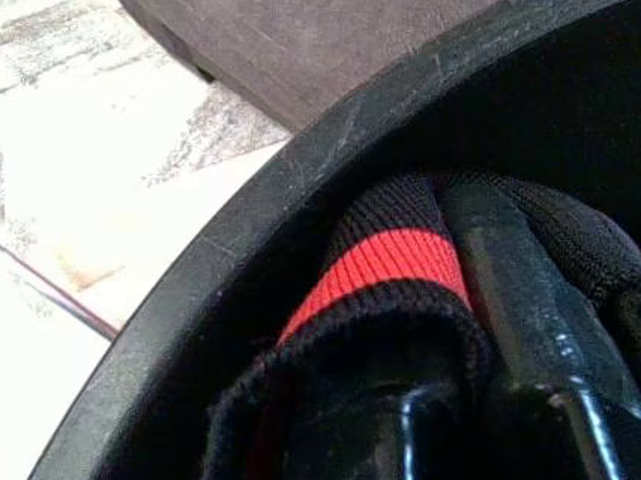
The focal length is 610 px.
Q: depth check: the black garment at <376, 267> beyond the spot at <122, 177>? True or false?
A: false
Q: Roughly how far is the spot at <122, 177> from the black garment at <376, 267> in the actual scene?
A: about 100.9 centimeters
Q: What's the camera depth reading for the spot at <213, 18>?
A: about 61.7 centimeters
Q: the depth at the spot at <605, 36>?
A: about 9.9 centimeters
